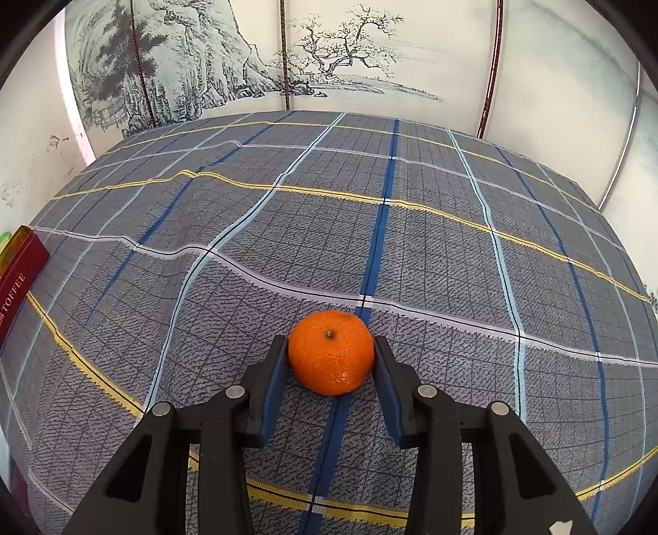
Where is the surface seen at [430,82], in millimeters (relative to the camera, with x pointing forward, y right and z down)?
(404, 234, -446)

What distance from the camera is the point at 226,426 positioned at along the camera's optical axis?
6.0 centimetres

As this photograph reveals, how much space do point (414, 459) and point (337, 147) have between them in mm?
327

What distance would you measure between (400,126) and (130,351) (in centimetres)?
48.1

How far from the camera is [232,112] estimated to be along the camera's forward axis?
56.7cm

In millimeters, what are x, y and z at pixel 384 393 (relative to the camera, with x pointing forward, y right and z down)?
(85, 21, 42)

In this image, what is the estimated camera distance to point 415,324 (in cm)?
13.5

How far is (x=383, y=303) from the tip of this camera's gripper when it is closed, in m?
0.042

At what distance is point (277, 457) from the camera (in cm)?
9.0

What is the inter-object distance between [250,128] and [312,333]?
1.358ft

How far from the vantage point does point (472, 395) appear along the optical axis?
0.351ft

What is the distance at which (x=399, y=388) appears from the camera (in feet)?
0.259

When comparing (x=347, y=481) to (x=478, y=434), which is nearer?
(x=478, y=434)

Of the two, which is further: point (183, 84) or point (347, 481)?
point (183, 84)

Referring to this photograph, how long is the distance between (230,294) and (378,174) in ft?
0.632

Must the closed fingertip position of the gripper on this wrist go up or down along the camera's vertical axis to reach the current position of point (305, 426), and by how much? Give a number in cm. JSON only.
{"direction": "down", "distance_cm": 3.1}

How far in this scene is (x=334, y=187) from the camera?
0.227 metres

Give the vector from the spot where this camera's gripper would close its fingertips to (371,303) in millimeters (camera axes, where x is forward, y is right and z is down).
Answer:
(16, 25, -23)

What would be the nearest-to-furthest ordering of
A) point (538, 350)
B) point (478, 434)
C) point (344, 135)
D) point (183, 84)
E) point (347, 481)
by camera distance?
point (478, 434) < point (347, 481) < point (538, 350) < point (344, 135) < point (183, 84)

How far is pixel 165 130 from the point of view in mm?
472

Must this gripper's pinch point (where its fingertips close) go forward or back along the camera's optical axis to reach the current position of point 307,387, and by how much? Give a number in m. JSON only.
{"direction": "back", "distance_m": 0.025}

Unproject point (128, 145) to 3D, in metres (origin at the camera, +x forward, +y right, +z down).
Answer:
(0.456, -0.541, -0.367)

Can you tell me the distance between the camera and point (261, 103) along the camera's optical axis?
1.791 feet

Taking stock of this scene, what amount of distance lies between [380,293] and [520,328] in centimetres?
10.1

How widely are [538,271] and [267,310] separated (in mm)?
221

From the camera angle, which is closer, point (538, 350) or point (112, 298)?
point (538, 350)

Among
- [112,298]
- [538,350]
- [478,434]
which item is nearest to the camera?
[478,434]
